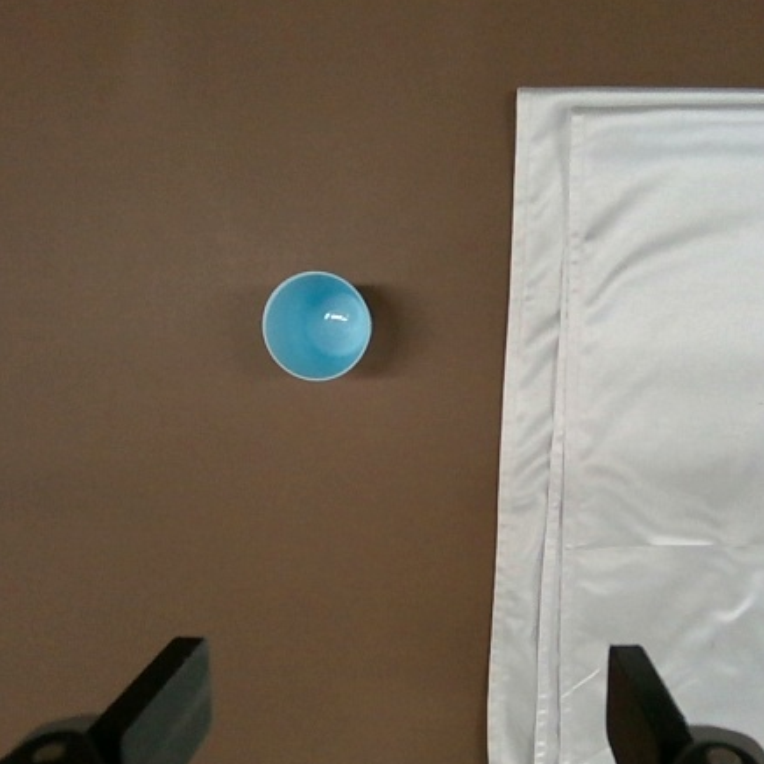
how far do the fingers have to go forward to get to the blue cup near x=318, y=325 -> 402mm ahead.
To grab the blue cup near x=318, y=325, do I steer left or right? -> I'd say left.
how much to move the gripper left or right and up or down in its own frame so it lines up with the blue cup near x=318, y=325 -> Shift 100mm left and 105mm up.
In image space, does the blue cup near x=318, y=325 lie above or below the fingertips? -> In the photo, the blue cup near x=318, y=325 is above the fingertips.
